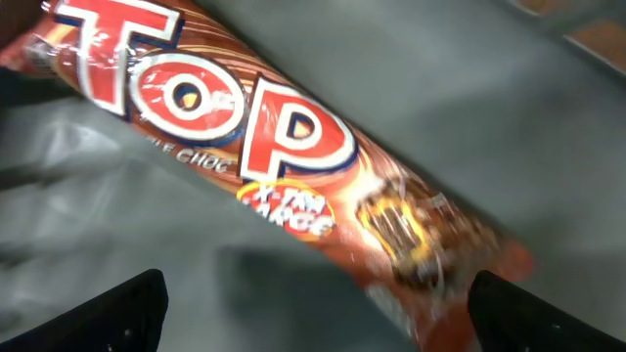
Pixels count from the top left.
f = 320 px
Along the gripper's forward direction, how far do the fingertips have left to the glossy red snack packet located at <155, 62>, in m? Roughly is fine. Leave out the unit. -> 0.02
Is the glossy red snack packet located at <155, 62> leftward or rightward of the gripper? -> left
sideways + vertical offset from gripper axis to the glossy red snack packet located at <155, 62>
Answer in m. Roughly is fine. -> 0.04 left, 0.06 up
